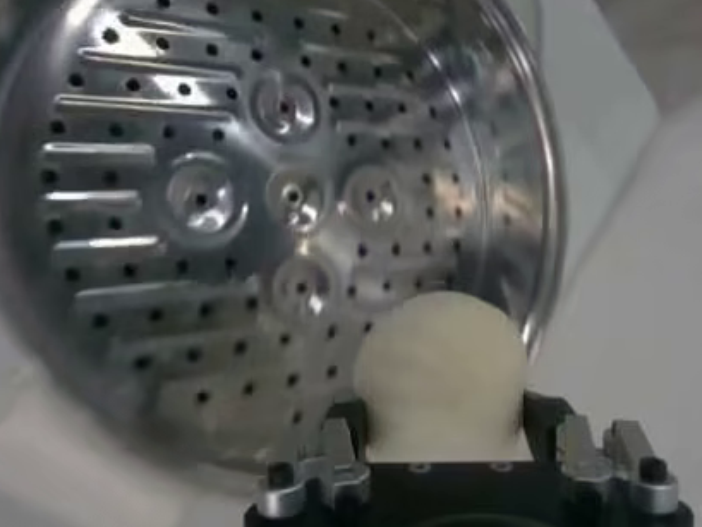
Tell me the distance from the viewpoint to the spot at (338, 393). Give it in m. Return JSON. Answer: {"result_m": 0.349}
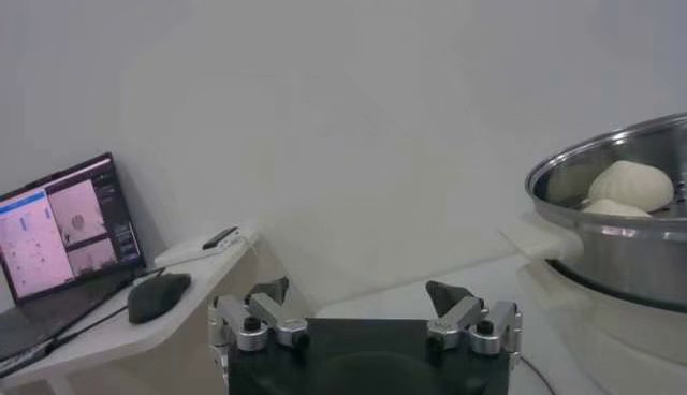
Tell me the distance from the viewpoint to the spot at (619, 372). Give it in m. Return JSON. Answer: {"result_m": 0.329}
